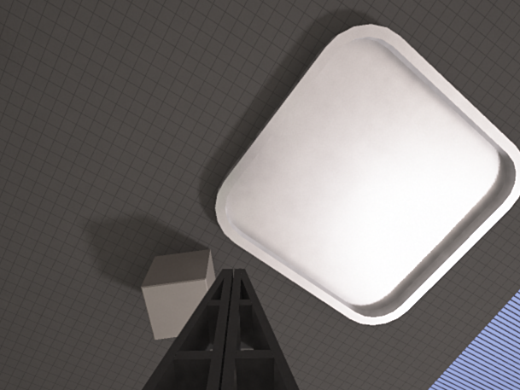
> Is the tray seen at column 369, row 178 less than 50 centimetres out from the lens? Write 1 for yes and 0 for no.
1
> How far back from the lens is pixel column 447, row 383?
roughly 121.1 centimetres
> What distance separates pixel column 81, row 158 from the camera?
roughly 25.3 centimetres
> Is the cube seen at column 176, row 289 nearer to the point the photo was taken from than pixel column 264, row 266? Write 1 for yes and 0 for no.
1
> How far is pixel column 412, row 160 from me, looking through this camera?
roughly 26.8 centimetres
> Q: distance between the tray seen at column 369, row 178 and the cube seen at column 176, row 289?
roughly 16.8 centimetres
